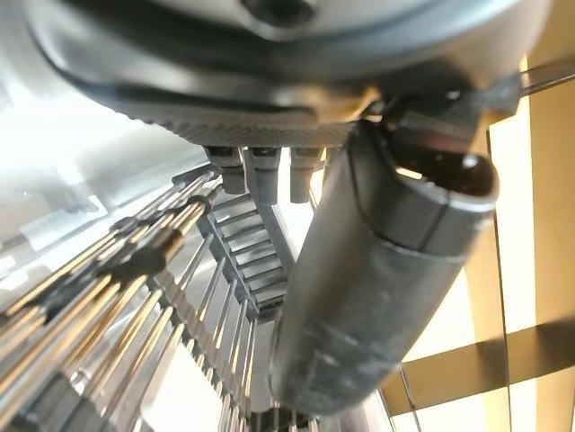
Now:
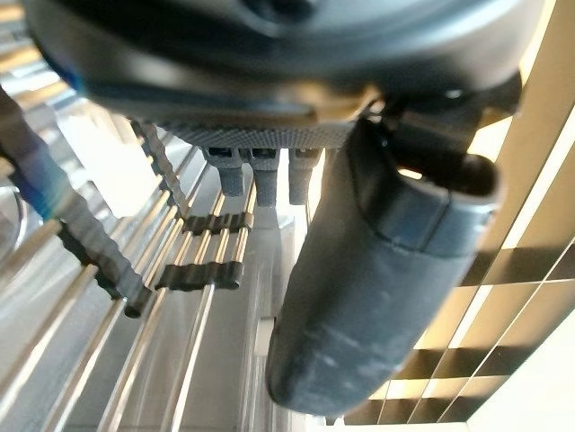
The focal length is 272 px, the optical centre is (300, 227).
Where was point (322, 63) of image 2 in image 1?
on the gripper
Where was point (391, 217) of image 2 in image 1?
on the gripper
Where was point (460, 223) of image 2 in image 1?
on the gripper
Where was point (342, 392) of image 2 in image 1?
on the gripper
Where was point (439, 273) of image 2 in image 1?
on the gripper
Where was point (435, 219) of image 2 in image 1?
on the gripper
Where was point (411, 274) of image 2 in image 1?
on the gripper
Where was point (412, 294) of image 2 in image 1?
on the gripper
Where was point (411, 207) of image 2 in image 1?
on the gripper
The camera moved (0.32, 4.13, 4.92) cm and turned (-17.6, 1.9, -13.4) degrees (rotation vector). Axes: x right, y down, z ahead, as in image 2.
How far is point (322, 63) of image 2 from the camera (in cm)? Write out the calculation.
Match in image 1: it moves with the camera, so can't triangulate
Depth ~ 4.5 cm
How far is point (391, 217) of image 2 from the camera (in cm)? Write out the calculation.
Match in image 1: it moves with the camera, so can't triangulate
Depth ~ 4.4 cm
